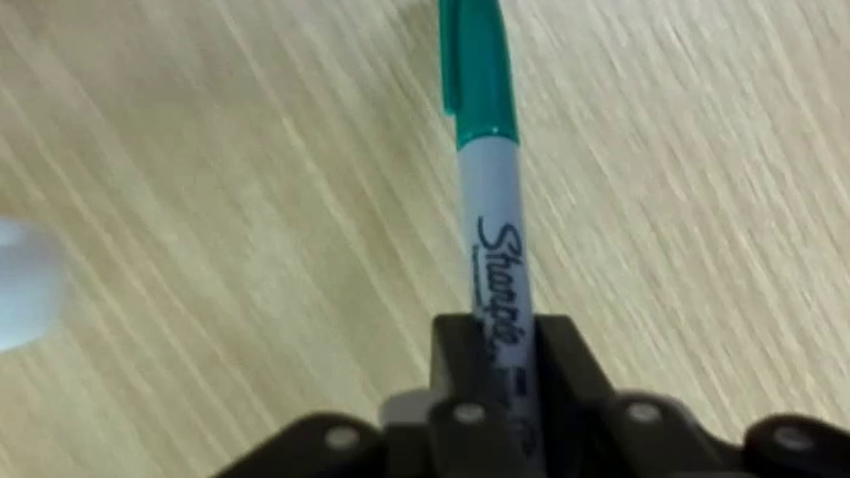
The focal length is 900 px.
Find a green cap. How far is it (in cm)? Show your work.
Pixel: (474, 55)
Edge pixels: (440, 57), (507, 49)
Size in pixels = sqrt((507 - 440)^2 + (57 - 49)^2) = 67 px
True size: about 1.4 cm
Depth = focal length * true size / size in pixels = 900 * 1.4 / 67 = 18.8 cm
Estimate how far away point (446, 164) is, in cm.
22.9
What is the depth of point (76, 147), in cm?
22.8
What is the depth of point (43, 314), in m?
0.17
